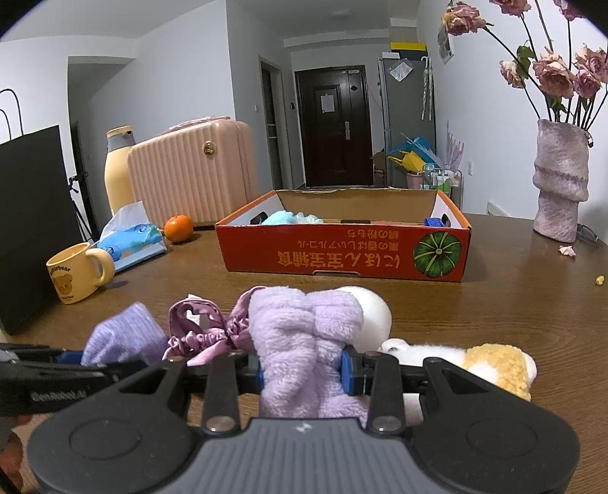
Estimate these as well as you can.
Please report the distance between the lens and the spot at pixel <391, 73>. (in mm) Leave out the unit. 2276
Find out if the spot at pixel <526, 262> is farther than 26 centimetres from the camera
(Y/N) Y
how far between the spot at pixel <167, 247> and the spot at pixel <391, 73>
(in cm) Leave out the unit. 291.7
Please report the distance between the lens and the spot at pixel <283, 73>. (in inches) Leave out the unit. 139.9
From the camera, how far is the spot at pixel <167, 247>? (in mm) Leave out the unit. 538
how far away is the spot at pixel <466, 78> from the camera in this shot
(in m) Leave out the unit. 1.278
